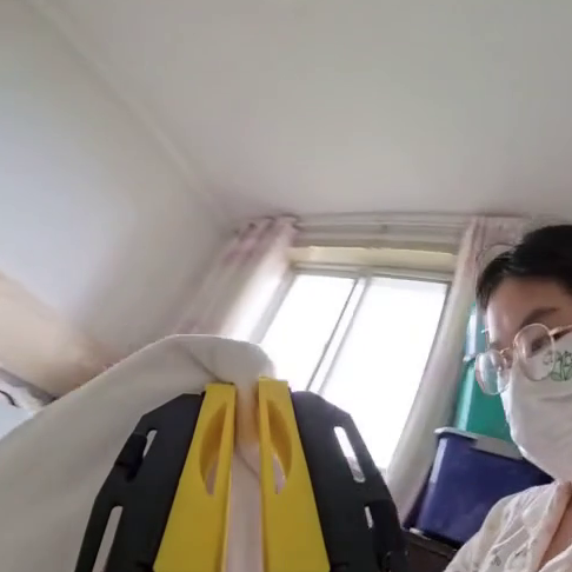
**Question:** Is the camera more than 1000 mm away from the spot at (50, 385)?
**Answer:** Yep.

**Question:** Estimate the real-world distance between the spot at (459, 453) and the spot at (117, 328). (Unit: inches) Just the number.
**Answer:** 124.7

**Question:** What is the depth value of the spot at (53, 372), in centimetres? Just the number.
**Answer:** 246.8

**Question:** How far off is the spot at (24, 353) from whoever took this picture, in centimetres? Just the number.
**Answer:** 224.7

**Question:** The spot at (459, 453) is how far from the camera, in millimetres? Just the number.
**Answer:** 1312

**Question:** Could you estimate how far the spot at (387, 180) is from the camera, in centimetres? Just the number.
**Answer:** 304.5

